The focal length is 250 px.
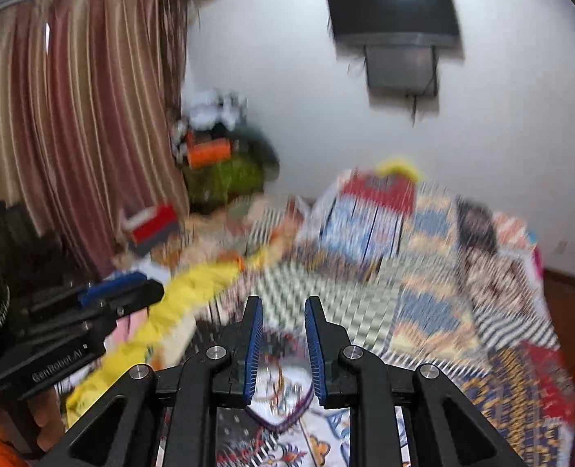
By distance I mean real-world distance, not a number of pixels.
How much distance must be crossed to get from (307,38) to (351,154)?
2.710 feet

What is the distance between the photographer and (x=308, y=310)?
0.357 ft

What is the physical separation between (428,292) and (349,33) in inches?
54.65

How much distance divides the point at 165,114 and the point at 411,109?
172.8 cm

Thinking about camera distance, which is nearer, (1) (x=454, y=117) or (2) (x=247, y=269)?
(2) (x=247, y=269)

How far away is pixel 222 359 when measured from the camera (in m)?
0.070

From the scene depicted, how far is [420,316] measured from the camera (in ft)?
1.156

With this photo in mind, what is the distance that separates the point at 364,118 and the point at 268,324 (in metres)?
1.364

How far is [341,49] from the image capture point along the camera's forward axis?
46.55 inches

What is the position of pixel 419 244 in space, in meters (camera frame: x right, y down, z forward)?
(0.352, 0.027, 0.607)

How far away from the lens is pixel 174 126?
178.9 centimetres

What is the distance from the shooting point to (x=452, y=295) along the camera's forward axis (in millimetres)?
423

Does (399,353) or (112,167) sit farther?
(112,167)

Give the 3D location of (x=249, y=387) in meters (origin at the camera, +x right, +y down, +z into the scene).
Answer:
(-0.011, 0.045, 0.063)

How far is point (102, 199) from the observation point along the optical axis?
53.87 inches

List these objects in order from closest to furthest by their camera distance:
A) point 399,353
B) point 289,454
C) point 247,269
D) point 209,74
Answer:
point 289,454, point 399,353, point 247,269, point 209,74

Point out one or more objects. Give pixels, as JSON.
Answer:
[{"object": "striped curtain", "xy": [63, 116]}]

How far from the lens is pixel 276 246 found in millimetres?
736
